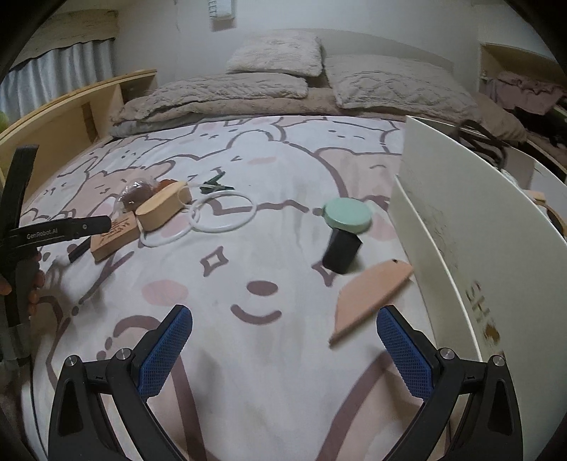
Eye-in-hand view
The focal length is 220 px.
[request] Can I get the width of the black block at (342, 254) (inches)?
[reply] 0.9 in
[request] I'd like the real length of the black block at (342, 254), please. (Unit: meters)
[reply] 0.035 m
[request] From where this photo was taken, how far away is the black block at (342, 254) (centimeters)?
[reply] 17.0 cm
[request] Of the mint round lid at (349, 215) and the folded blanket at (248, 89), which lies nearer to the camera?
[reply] the mint round lid
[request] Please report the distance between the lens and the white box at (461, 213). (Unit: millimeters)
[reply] 103 mm
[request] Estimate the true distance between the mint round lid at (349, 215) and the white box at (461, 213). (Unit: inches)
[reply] 4.7 in
